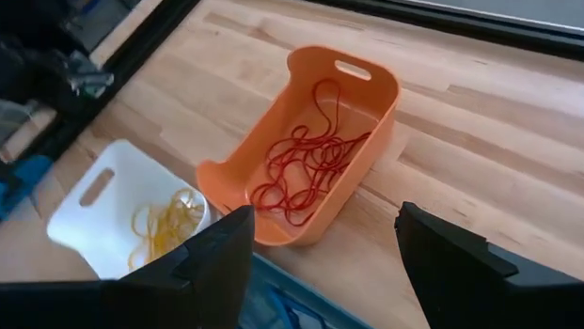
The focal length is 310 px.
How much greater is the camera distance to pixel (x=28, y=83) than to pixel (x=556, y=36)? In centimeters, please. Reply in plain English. Seen from the camera, pixel (x=28, y=83) lies further off than pixel (x=556, y=36) by about 15.6 cm.
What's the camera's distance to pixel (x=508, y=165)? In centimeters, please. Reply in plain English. Measured from the camera, pixel (x=508, y=165) is 29.5 cm away.
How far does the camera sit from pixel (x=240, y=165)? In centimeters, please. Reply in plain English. Seen from the camera, pixel (x=240, y=165) lies at a depth of 36.6 cm.
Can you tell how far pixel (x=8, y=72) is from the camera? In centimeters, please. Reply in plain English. The picture puts pixel (x=8, y=72) at a depth of 44.9 cm.
